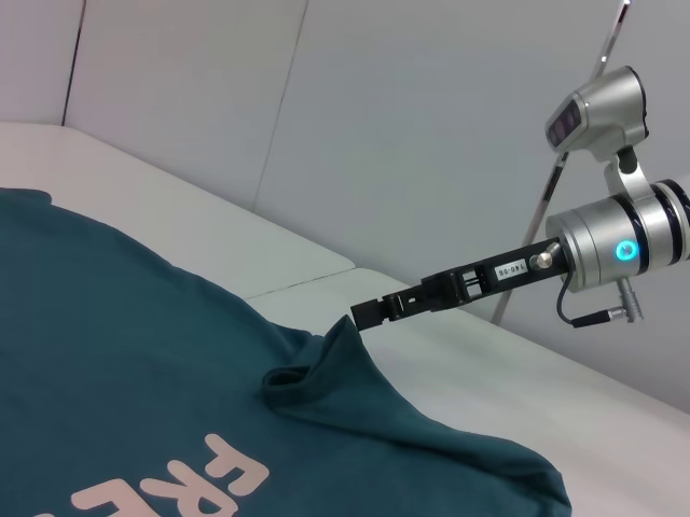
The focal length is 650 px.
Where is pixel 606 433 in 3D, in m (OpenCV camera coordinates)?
(0.248, 0.158, 0.613)

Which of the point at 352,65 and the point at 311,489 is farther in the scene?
the point at 352,65

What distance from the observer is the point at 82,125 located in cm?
110.6

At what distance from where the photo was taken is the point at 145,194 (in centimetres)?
88.9

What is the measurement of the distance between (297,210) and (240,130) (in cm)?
14.8

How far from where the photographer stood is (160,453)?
389 mm

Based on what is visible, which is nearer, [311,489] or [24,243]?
[311,489]

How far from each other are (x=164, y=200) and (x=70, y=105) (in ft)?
1.166

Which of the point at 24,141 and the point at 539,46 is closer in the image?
the point at 539,46

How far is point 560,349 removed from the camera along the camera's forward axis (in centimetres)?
80.1

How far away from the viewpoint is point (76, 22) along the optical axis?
105.4 cm

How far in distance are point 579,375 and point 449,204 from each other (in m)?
0.259

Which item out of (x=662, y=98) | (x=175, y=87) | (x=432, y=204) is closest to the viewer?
(x=662, y=98)

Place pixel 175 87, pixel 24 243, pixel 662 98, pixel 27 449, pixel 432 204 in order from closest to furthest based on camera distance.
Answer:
pixel 27 449 → pixel 24 243 → pixel 662 98 → pixel 432 204 → pixel 175 87

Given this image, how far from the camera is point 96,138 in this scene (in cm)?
109.7

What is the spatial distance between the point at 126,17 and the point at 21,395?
2.605 ft

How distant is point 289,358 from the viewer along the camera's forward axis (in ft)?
1.789

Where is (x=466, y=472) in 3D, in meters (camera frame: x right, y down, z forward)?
(0.090, 0.147, 0.462)

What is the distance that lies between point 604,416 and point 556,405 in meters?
0.053

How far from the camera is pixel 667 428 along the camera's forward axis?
0.670 metres

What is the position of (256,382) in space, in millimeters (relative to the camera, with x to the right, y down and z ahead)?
(-62, 92, 500)

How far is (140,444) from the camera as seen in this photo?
1.287ft

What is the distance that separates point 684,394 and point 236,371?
53.4 cm
